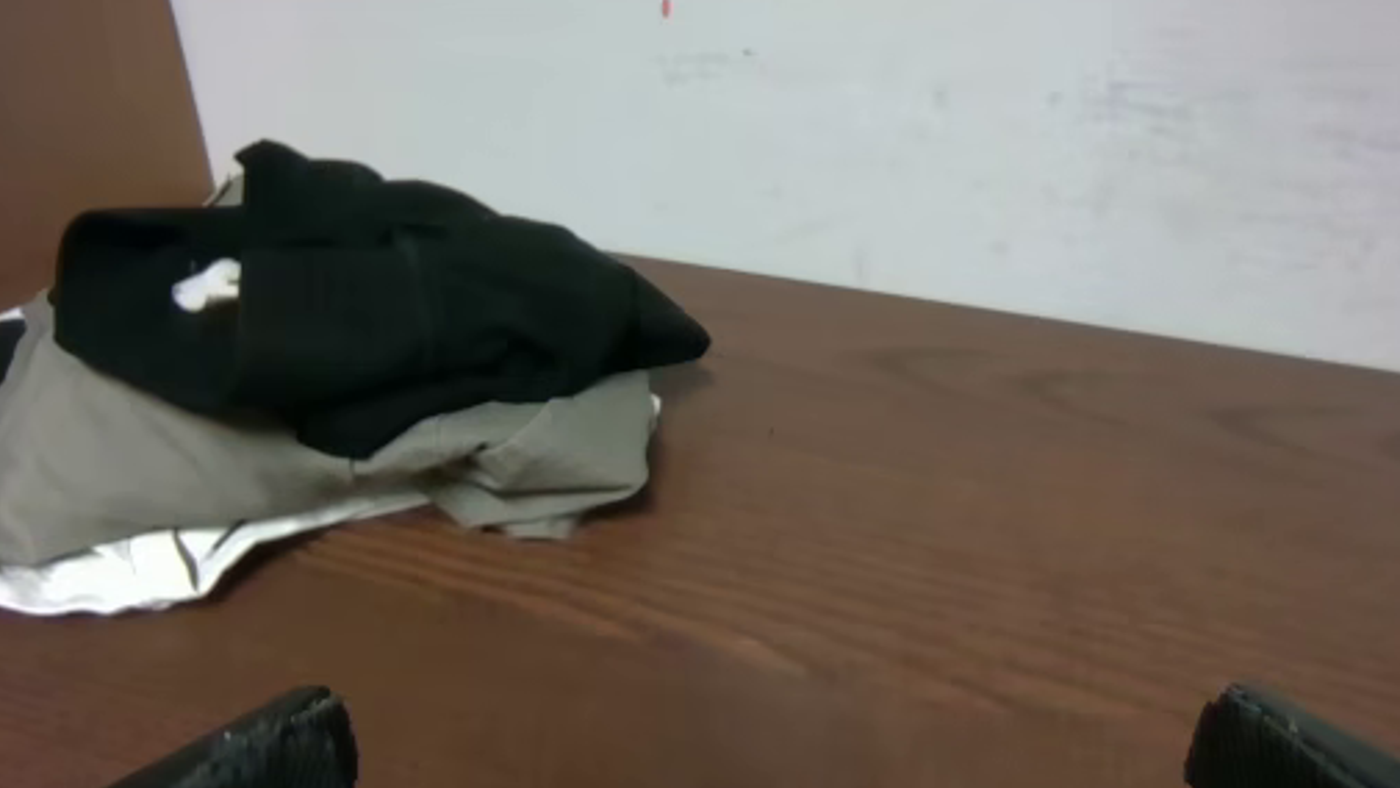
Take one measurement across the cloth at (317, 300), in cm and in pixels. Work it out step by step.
Real size ≈ 21.7 cm
Edge pixels: (68, 229), (594, 379)
Apparent size = √((594 − 68)² + (379 − 229)²) = 547 px
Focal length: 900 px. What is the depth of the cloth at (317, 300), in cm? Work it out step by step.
Depth = focal length × real size / apparent size = 900 × 21.7 / 547 = 35.7 cm
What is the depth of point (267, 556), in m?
0.352
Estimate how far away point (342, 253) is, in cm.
35.7
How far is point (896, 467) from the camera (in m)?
0.442
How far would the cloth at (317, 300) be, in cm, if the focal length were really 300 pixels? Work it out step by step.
Depth = focal length × real size / apparent size = 300 × 21.7 / 547 = 11.9 cm
